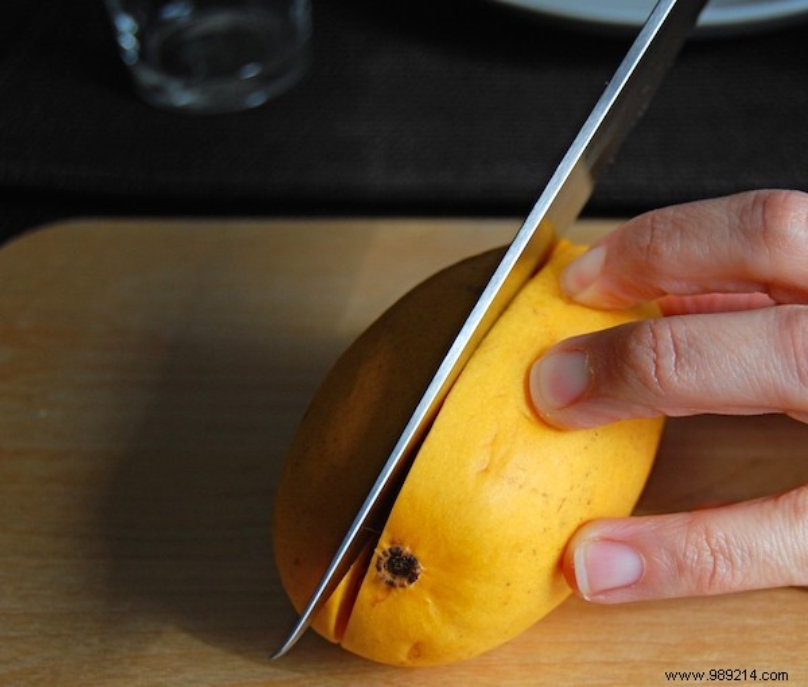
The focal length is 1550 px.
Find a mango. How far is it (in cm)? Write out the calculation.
Position in the image: (455, 477)
Edges: (354, 651), (577, 247)
Size in pixels = √((577 − 354)² + (651 − 247)²) = 461 px
Real size ≈ 9.0 cm
Depth = focal length × real size ÷ size in pixels = 1550 × 9.0 ÷ 461 = 30.3 cm
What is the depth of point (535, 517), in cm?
29.8
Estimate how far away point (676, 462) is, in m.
0.36
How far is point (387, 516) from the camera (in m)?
0.30
